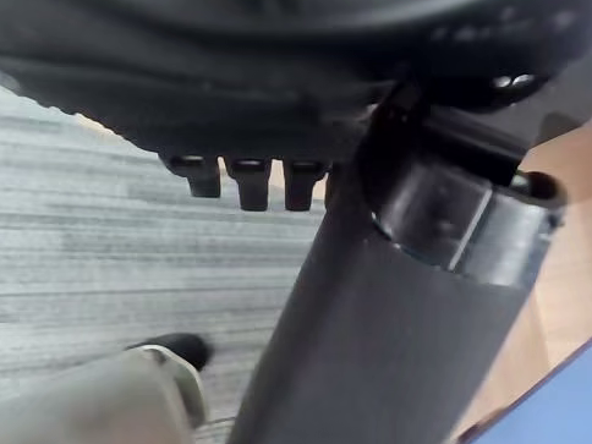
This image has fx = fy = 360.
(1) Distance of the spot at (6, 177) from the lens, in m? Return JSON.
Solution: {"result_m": 0.490}
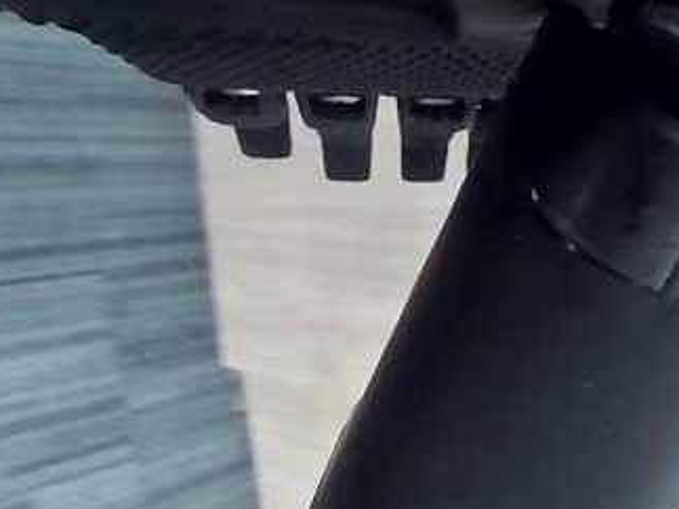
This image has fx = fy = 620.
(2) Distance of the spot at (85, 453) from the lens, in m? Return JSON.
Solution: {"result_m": 0.622}
